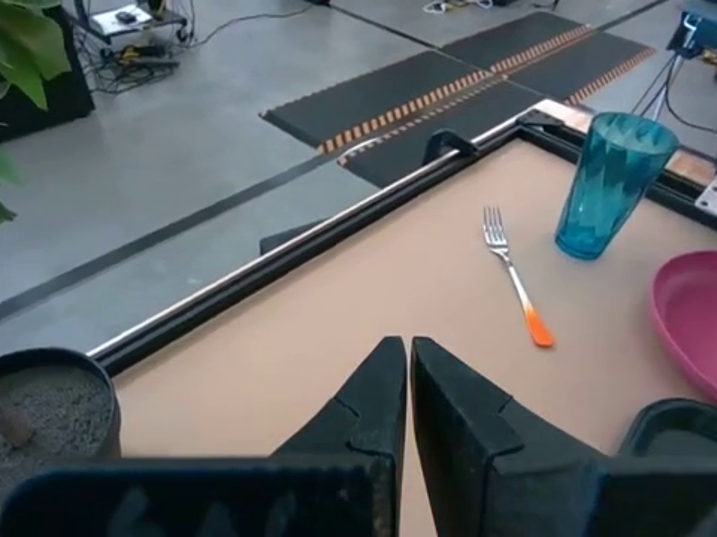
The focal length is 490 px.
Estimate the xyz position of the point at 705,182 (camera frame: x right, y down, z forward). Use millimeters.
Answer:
(529, -131, 725)

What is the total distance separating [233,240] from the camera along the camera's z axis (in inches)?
80.67

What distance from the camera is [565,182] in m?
0.730

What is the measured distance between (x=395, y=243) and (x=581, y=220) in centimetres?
22.5

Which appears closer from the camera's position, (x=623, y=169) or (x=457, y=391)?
(x=457, y=391)

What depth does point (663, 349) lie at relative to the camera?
49.5 cm

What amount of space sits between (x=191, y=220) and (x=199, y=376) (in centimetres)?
181.1

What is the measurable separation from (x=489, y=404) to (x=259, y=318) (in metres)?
0.445

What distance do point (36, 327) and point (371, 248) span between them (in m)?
1.616

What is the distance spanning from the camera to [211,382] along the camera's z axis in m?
0.443

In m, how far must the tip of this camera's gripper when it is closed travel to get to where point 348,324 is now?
0.391

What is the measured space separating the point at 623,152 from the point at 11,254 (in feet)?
7.279

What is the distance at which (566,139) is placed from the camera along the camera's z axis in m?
0.817

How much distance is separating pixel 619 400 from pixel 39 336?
182.5 cm

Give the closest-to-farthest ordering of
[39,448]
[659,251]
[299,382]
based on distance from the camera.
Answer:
[39,448], [299,382], [659,251]

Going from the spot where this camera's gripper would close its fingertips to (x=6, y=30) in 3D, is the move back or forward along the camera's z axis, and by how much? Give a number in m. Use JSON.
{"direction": "forward", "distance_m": 0.056}

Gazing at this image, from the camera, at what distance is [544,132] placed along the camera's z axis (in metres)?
0.809

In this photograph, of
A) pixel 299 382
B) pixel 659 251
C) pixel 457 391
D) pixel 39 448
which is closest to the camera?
pixel 457 391

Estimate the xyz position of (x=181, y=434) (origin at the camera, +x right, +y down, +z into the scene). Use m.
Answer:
(-0.149, 0.141, 0.407)

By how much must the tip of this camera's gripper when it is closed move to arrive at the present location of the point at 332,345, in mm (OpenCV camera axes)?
(-37, 56, 369)

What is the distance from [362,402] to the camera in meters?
0.072

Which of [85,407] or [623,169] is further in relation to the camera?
[623,169]

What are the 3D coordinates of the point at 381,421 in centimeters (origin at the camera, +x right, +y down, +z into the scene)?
(0.3, 2.1, 6.6)

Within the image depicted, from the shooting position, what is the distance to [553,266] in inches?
22.77

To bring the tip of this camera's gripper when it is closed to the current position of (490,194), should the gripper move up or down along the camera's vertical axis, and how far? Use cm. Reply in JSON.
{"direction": "up", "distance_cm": 12.4}

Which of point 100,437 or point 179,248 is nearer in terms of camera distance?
point 100,437

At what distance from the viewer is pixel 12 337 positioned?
5.454ft
